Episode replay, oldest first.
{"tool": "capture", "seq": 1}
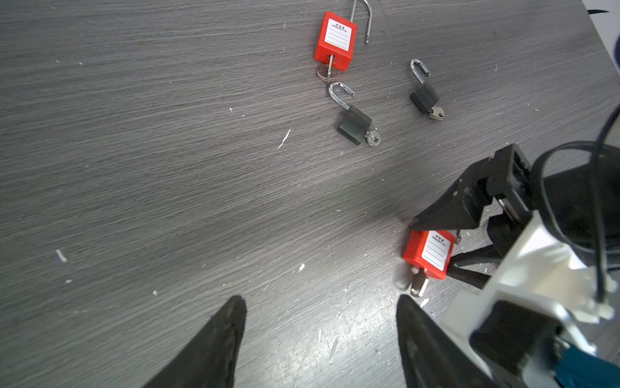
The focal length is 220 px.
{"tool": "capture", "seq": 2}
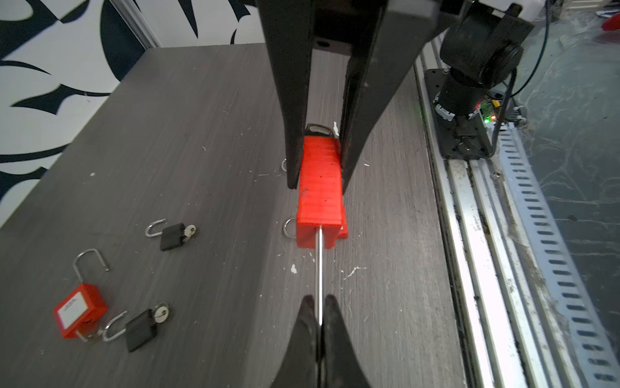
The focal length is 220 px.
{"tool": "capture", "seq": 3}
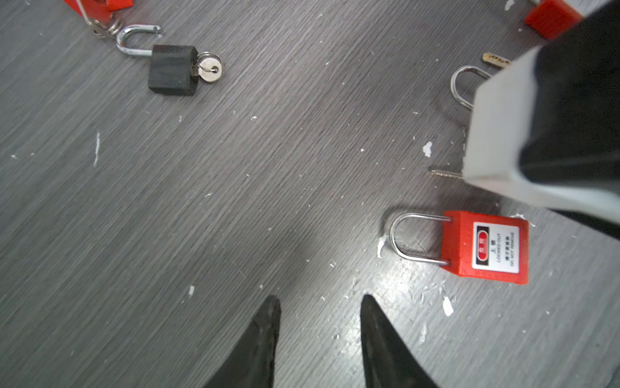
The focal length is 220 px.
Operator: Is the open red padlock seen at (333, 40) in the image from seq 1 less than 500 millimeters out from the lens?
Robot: Yep.
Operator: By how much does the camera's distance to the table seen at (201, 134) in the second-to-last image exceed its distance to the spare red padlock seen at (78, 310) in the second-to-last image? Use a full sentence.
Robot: Measured from the camera, the table seen at (201, 134) in the second-to-last image sits behind the spare red padlock seen at (78, 310) in the second-to-last image by 160 millimeters.
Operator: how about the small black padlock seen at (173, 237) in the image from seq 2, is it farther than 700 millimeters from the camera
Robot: Nope.
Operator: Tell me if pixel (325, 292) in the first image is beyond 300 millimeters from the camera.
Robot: Nope.
